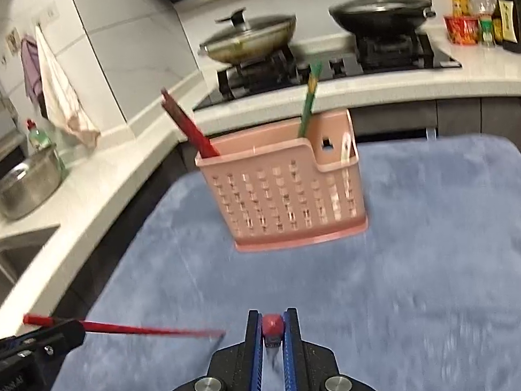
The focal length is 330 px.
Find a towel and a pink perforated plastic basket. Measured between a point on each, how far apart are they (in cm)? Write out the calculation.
Towel: at (64, 110), depth ~ 74.8 cm
Pink perforated plastic basket: at (282, 190), depth ~ 38.5 cm
Gap in the image plane ~ 67.2 cm
Depth gap = 74.8 - 38.5 = 36.3 cm
Straight-line distance = sqrt(gap in the image plane**2 + depth gap**2) = sqrt(67.2**2 + 36.3**2) = 76.4 cm
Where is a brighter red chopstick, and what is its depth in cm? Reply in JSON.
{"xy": [35, 320], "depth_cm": 16.8}
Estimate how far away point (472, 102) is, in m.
0.640
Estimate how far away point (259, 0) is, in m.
1.028
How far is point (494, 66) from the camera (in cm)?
64.4
